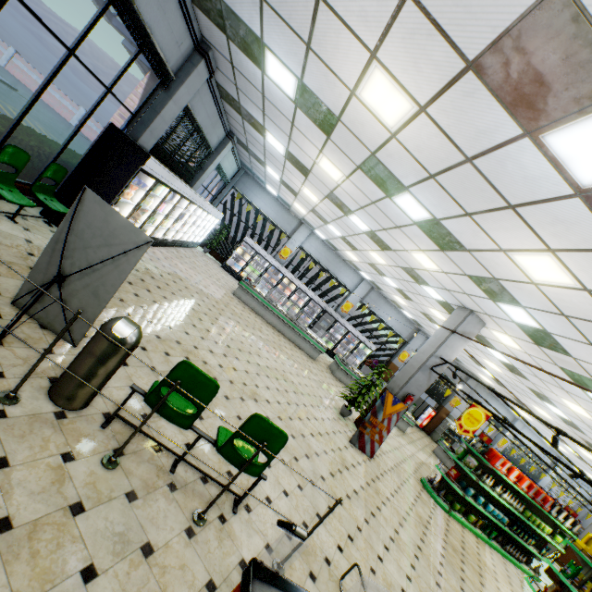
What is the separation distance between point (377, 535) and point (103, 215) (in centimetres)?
620

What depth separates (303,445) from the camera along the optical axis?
5.73 meters

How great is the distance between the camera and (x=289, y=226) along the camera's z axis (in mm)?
17656

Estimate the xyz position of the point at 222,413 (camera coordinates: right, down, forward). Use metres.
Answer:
(-1.15, 1.84, 4.63)

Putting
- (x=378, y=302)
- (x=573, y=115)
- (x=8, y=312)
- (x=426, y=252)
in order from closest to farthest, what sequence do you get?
(x=573, y=115) < (x=8, y=312) < (x=426, y=252) < (x=378, y=302)

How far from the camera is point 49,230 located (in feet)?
18.2

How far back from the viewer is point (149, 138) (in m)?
7.11

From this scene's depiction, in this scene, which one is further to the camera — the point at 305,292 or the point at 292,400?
the point at 305,292

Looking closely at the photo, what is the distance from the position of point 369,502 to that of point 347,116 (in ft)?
23.3

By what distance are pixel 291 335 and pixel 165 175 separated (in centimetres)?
837

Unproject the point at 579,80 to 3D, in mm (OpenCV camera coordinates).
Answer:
(2230, -1699, 2328)

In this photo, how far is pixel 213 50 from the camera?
6.69 meters

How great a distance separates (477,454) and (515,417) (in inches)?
654

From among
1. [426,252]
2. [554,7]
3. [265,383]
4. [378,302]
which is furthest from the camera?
[378,302]

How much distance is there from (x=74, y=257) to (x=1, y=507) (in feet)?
7.48

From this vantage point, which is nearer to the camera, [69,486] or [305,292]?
[69,486]

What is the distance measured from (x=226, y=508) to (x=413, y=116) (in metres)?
5.27

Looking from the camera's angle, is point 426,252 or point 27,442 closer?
point 27,442

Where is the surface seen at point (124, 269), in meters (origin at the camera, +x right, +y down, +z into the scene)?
(-1.89, -0.29, 3.27)

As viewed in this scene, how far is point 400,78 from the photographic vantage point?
3.57 m

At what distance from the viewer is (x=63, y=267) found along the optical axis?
327 cm

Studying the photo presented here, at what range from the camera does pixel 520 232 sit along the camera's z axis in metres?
4.33

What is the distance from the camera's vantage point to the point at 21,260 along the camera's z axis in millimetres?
4211
